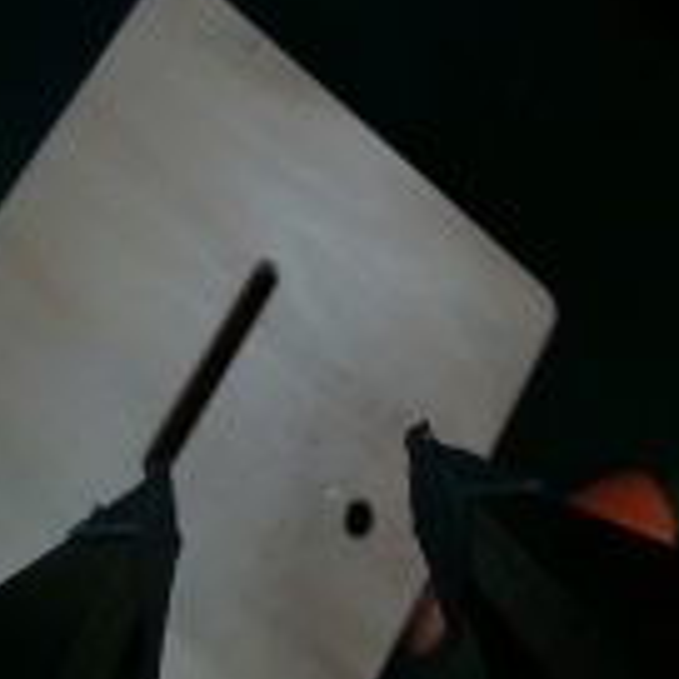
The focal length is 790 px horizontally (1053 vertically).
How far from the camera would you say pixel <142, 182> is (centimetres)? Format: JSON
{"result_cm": 23}
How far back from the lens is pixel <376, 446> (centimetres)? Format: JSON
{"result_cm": 23}
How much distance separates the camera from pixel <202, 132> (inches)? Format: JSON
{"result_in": 9}
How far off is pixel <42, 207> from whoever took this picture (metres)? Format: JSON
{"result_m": 0.23}
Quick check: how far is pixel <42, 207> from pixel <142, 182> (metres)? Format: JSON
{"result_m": 0.03}
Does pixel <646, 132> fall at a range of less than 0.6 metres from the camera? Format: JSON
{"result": true}
